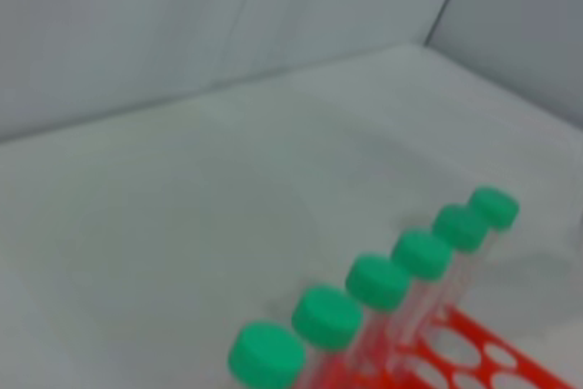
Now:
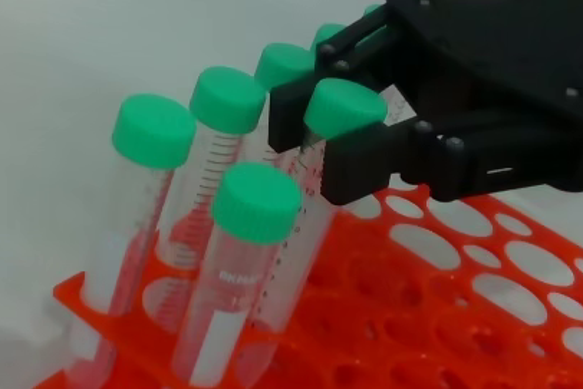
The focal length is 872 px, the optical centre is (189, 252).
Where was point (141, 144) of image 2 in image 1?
[257, 371]
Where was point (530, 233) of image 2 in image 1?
out of view
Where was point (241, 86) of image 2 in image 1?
[342, 310]
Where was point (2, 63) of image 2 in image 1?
[88, 205]
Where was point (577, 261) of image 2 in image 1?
out of view
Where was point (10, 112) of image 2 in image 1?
[97, 257]
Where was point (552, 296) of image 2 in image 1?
out of view
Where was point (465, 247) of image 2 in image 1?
out of view
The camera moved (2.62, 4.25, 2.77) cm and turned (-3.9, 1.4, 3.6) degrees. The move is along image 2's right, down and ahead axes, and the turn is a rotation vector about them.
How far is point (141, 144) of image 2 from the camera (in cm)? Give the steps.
In image 1: (257, 371)
Lens distortion: small
With the camera's turn undone = (257, 371) rotated by (3.9, -1.4, -3.6) degrees = (241, 307)
Parallax in y = 307 - 144 = 163 px
Pixels from centre = 307 - 252 = 55 px
Depth = (focal length * move down - pixels from centre * move ahead) / parallax = (872 * 4.25 - 55 * 2.77) / 163 = (3706 - 152.35) / 163 = 3553.65 / 163 = 21.8 cm
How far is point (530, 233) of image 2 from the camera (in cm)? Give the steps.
In image 1: out of view, so can't triangulate
Depth ≈ 37.0 cm
